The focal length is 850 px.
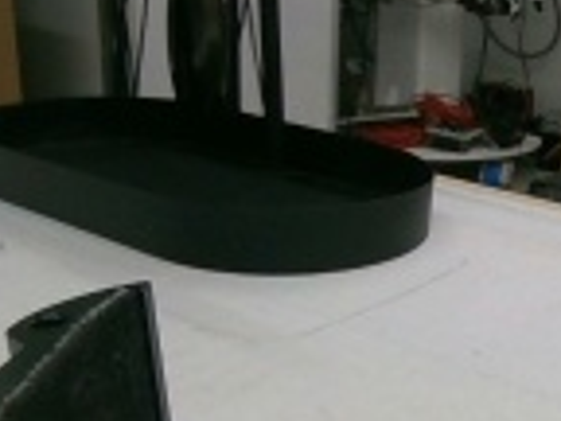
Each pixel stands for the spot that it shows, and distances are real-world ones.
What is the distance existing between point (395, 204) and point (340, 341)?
97 mm

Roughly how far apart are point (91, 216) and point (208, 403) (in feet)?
0.584

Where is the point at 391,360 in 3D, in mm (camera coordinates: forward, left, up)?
(294, -39, -52)

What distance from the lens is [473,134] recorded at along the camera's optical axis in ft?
10.260

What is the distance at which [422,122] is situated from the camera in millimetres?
3191

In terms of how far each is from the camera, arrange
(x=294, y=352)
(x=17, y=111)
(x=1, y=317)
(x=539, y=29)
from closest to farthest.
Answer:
(x=294, y=352) < (x=1, y=317) < (x=17, y=111) < (x=539, y=29)

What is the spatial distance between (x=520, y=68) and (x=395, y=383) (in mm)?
3366

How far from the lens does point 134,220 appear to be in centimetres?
40.3

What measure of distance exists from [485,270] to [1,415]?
328mm

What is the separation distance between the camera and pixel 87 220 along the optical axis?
0.431 metres

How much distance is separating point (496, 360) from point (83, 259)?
193mm

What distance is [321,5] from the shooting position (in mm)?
2696

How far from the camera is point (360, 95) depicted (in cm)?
324.9

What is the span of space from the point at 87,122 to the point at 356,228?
287 millimetres

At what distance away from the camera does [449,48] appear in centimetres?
327.0

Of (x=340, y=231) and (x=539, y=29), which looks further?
(x=539, y=29)

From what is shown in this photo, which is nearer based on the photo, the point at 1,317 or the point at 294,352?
the point at 294,352

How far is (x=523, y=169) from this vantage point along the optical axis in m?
3.162

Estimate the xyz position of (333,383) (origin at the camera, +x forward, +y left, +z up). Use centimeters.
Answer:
(27.8, -1.7, -5.7)

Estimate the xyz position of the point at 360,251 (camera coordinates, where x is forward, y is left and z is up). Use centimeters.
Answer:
(38.3, -3.6, -1.8)

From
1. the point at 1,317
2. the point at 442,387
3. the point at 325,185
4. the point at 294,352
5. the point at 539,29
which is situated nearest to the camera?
the point at 442,387

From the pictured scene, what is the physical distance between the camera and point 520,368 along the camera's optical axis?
0.937 ft

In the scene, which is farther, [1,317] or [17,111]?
[17,111]
